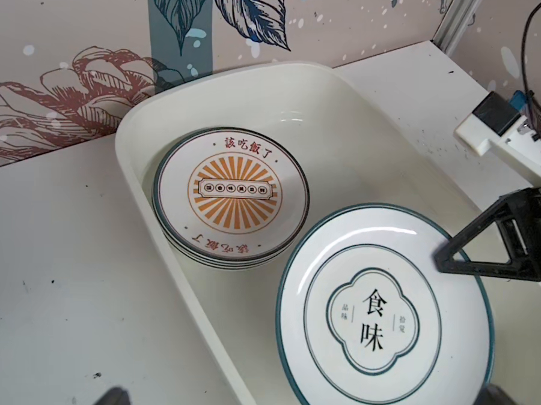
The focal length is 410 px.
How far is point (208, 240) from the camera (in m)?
0.436
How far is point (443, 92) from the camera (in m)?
0.777
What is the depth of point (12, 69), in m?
0.421
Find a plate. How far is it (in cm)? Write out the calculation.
Position in the image: (385, 337)
Edge pixels: (295, 392), (466, 276)
Span in the image = sqrt((466 - 295)^2 + (392 - 276)^2) = 207 px
True span ≈ 17.3 cm
Distance from the camera = focal length * true span / span in the image = 410 * 17.3 / 207 = 34.3 cm
